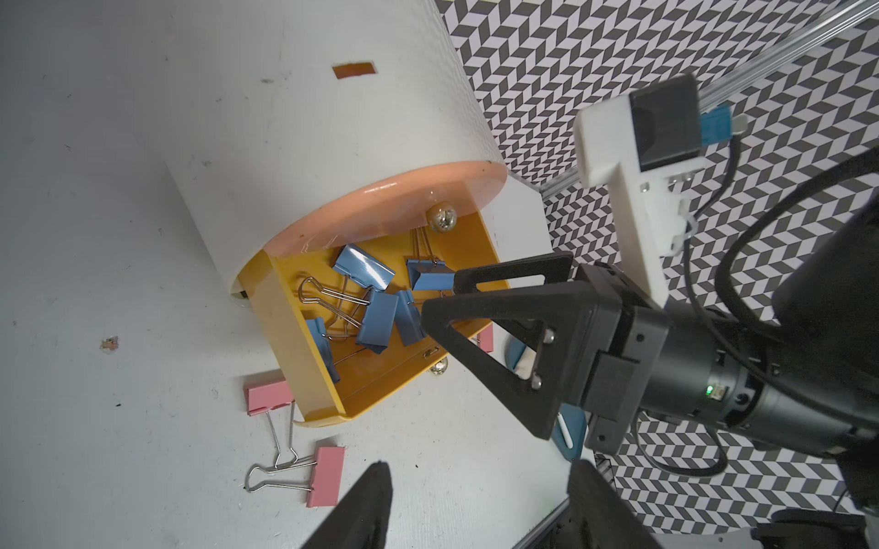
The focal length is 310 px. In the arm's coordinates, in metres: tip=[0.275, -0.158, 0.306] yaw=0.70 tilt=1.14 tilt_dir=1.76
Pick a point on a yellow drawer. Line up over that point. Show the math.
Yellow drawer: pixel (280, 333)
Where the gripper would land: (233, 457)
Offset right in the picture ≈ -0.020 m, ignoring height (the point only appears right of the landing spot because of the viewpoint)
Offset up in the picture ≈ 0.074 m
Picture right, in the arm's axes = (cos(yaw), sin(yaw)) = (cos(0.70), sin(0.70)) = (0.765, 0.644)
Picture up, in the arm's axes = (-sin(yaw), cos(yaw)) = (-0.644, 0.765)
Move = offset right * picture right + offset up * picture up = -0.020 * (0.765, 0.644) + 0.074 * (-0.644, 0.765) = (-0.063, 0.044) m
New position = tip + move = (0.275, -0.158) + (-0.063, 0.044) = (0.212, -0.114) m
Length of the move = sqrt((-0.063)^2 + 0.044^2) = 0.077 m
Lined up before the move (within 0.02 m)? 0.077 >= 0.02, so no
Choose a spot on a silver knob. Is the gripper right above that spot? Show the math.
Silver knob: pixel (442, 218)
Where the gripper would land: (233, 457)
Offset right in the picture ≈ 0.045 m
Offset up in the picture ≈ 0.153 m
Picture right, in the arm's axes = (cos(yaw), sin(yaw)) = (cos(0.70), sin(0.70)) = (0.765, 0.644)
Picture up, in the arm's axes = (-sin(yaw), cos(yaw)) = (-0.644, 0.765)
Move = offset right * picture right + offset up * picture up = 0.045 * (0.765, 0.644) + 0.153 * (-0.644, 0.765) = (-0.064, 0.146) m
New position = tip + move = (0.275, -0.158) + (-0.064, 0.146) = (0.211, -0.012) m
Length of the move = sqrt((-0.064)^2 + 0.146^2) = 0.159 m
Lined up (within 0.02 m)? 0.159 >= 0.02, so no
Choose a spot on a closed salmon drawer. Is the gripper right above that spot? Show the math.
Closed salmon drawer: pixel (380, 210)
Where the gripper would land: (233, 457)
Offset right in the picture ≈ -0.007 m, ignoring height (the point only appears right of the landing spot because of the viewpoint)
Offset up in the picture ≈ 0.127 m
Picture right, in the arm's axes = (cos(yaw), sin(yaw)) = (cos(0.70), sin(0.70)) = (0.765, 0.644)
Picture up, in the arm's axes = (-sin(yaw), cos(yaw)) = (-0.644, 0.765)
Move = offset right * picture right + offset up * picture up = -0.007 * (0.765, 0.644) + 0.127 * (-0.644, 0.765) = (-0.087, 0.093) m
New position = tip + move = (0.275, -0.158) + (-0.087, 0.093) = (0.188, -0.065) m
Length of the move = sqrt((-0.087)^2 + 0.093^2) = 0.127 m
Lined up (within 0.02 m)? 0.127 >= 0.02, so no
